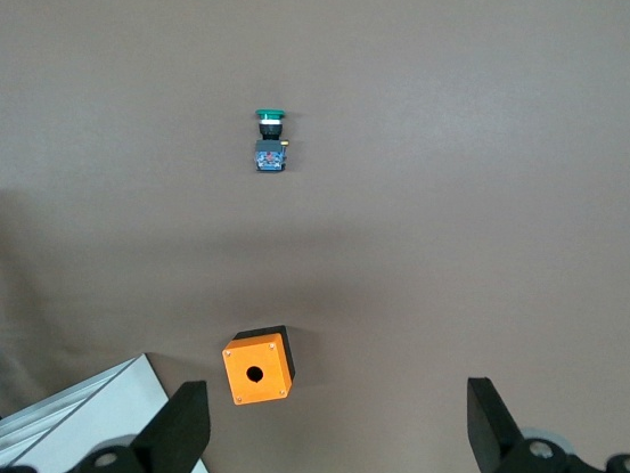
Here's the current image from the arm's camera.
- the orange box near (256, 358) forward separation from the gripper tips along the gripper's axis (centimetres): 39.5
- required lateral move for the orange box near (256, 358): left
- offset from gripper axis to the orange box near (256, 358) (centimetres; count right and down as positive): -13.0, 15.9
